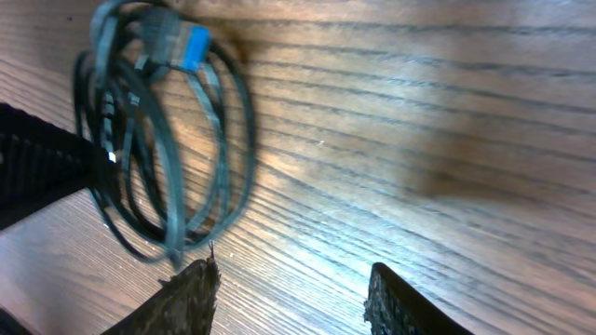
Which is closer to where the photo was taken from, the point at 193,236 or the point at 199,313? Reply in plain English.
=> The point at 199,313, I think.
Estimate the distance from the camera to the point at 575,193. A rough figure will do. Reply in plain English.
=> Looks like 0.09 m.
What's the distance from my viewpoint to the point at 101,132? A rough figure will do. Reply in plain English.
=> It's 0.17 m away.
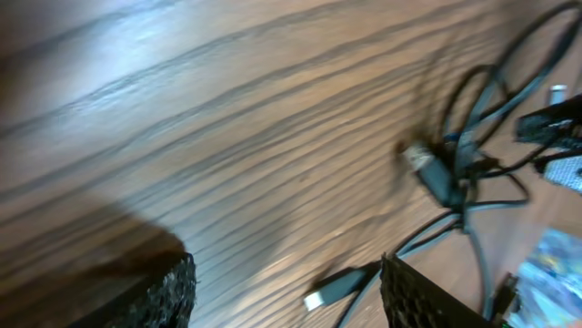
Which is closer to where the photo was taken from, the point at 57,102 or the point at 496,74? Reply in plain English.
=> The point at 57,102, I think.
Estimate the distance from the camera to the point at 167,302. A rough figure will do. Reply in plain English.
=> Looks like 0.07 m.
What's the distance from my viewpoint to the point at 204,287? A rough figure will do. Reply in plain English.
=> It's 0.10 m away.
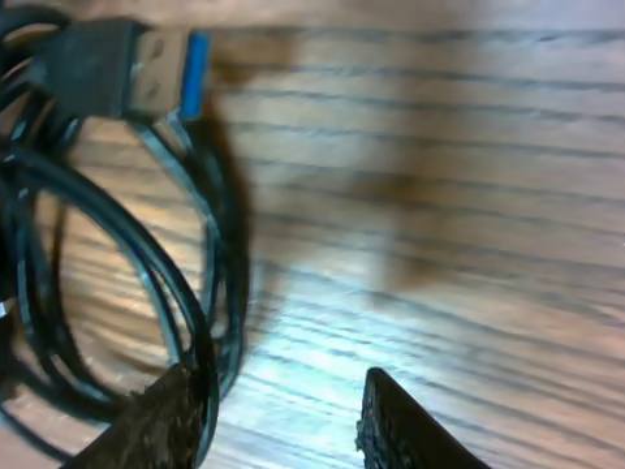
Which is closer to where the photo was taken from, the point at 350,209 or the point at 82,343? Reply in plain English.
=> The point at 350,209, I think.
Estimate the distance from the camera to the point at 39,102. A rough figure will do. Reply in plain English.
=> Looks like 0.11 m.
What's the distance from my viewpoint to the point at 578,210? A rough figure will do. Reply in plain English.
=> It's 0.10 m away.
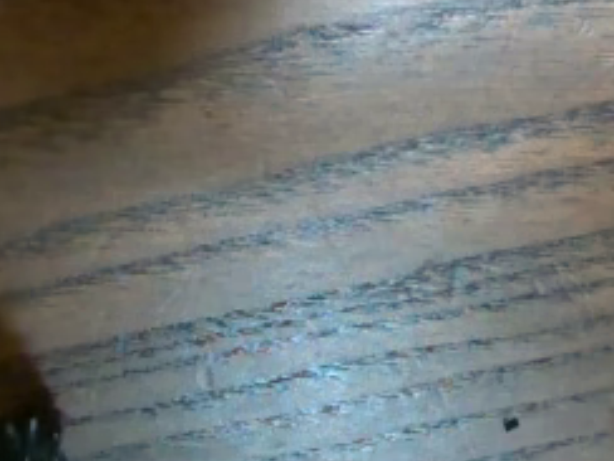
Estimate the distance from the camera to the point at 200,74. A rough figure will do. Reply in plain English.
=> Looks like 0.09 m.
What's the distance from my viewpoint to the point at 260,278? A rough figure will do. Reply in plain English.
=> It's 0.10 m away.
